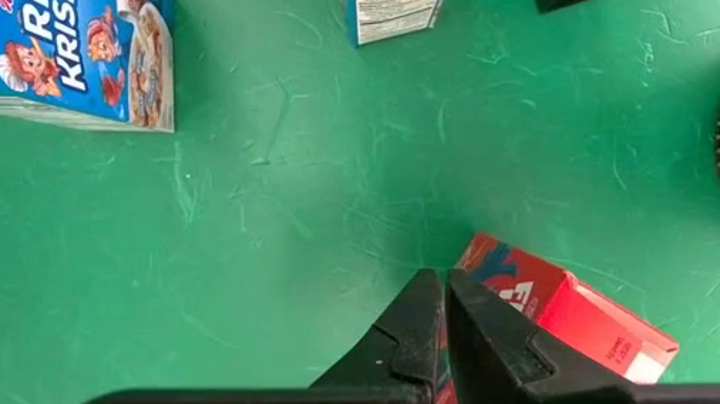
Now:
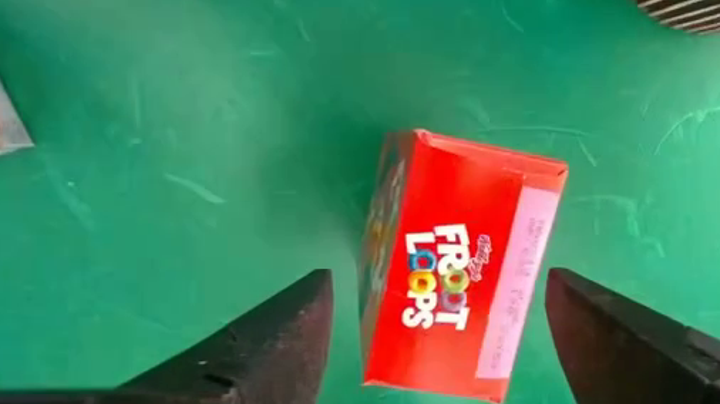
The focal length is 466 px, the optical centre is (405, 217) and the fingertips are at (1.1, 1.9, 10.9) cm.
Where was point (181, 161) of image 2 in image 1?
[291, 193]
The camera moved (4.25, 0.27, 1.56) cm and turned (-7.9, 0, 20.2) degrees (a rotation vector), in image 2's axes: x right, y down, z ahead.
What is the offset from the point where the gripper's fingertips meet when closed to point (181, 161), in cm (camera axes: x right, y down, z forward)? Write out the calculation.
Same point in image 1: (291, 193)
Lens distortion: small
Without the rotation = (291, 193) rotated by (7.9, 0, -20.2) degrees = (277, 171)
Disparity in x = 277 − 181 = 96 px
Pixels from centre = 277 − 405 = -128 px
Depth = (focal length × move right − pixels from centre × move ahead) ÷ disparity = (466 × 4.25 − (-128) × 1.56) ÷ 96 = (1980.5 − (-199.68)) ÷ 96 = 2180.18 ÷ 96 = 22.7 cm
Right of the camera = (x − centre x) × depth ÷ focal length = (181 − 405) × 22.7 ÷ 466 = -10.9 cm
Down from the camera = (y − centre y) × depth ÷ focal length = (161 − 217) × 22.7 ÷ 466 = -2.7 cm
Offset = (right, down, depth) − fingertips = (-10.9, -2.7, 22.7) − (1.1, 1.9, 10.9) = (-12.0, -4.6, 11.8) cm
Would closing now pinch that exact spot? no
